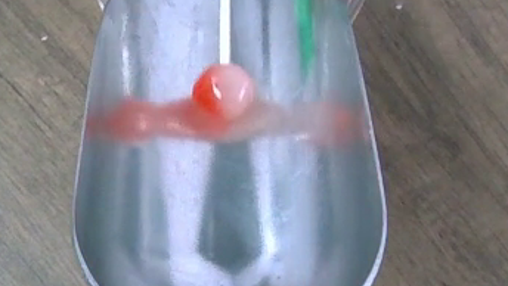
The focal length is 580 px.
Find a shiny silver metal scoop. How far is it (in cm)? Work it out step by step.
Position in the image: (234, 248)
Edge pixels: (83, 268), (378, 268)
Size in pixels = 378 − 83 = 295 px
Physical size ≈ 5.2 cm
Distance = focal length × physical size / size in pixels = 580 × 5.2 / 295 = 10.2 cm
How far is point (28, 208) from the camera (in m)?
0.217
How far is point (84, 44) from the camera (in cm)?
21.8
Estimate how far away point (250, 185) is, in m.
0.114
